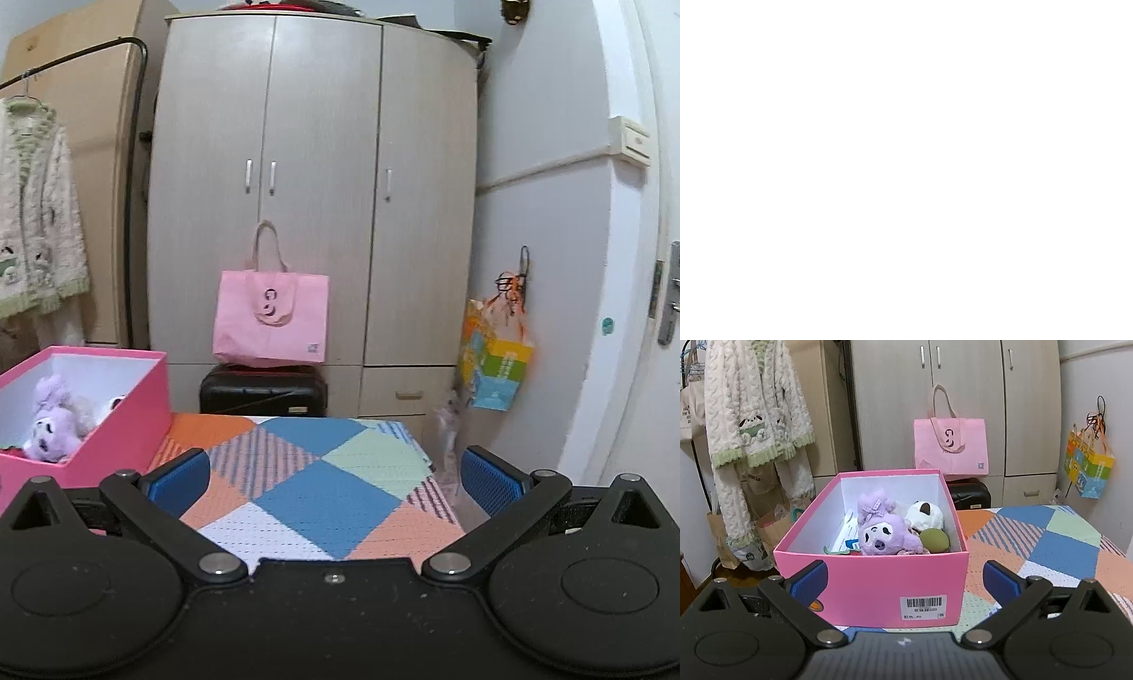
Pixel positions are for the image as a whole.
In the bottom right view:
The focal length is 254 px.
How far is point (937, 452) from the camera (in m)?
1.038
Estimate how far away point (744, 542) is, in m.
0.866
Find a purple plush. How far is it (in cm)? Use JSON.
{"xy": [881, 537], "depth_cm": 34.1}
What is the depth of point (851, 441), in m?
1.409
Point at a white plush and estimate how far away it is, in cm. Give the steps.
Location: (925, 514)
Edge pixels: (921, 501), (925, 529)
Apparent span = √((925 - 921)² + (529 - 501)²) = 28 px
Actual span ≈ 4.7 cm
Depth = focal length × actual span / apparent span = 254 × 4.7 / 28 = 42.6 cm
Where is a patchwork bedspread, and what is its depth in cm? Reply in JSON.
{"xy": [1066, 552], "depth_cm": 37.1}
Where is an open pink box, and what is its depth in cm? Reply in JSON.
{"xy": [871, 582], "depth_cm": 24.2}
